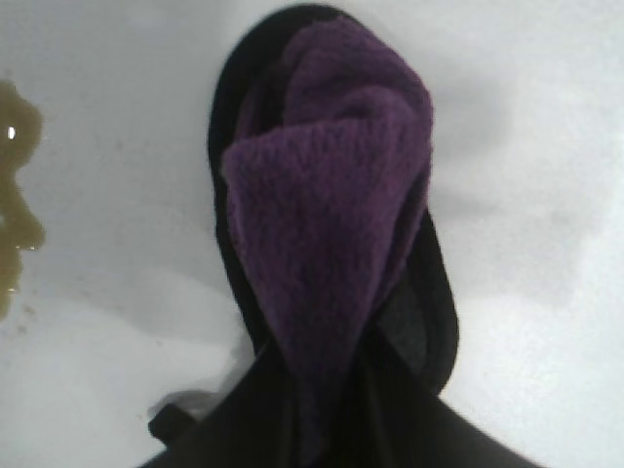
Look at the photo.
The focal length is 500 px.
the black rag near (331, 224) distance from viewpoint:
8.8 centimeters.
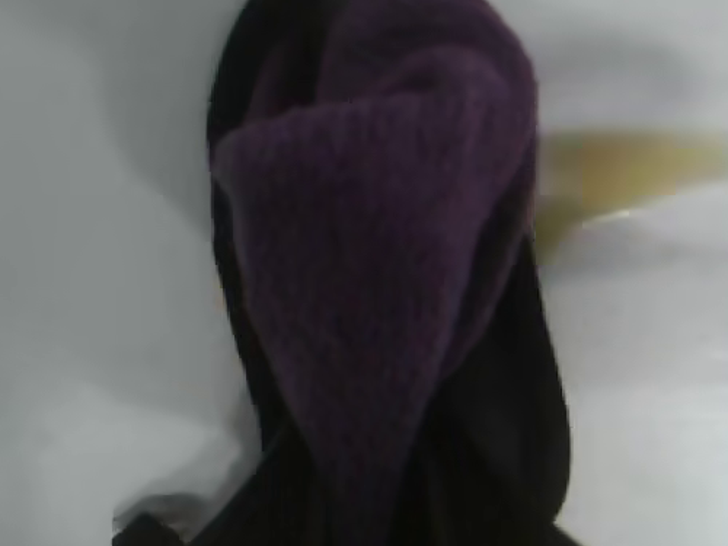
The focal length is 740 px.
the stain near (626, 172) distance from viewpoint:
11.9 centimeters.
